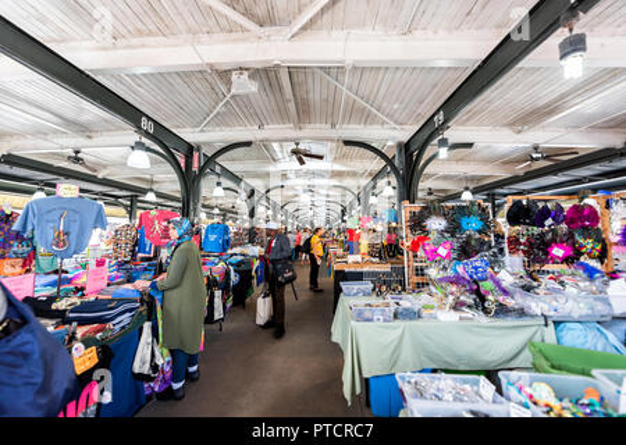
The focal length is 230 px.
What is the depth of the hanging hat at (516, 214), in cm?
316.0
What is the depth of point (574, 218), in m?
2.896
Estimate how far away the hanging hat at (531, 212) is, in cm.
307.0
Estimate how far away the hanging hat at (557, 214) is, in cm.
295.4
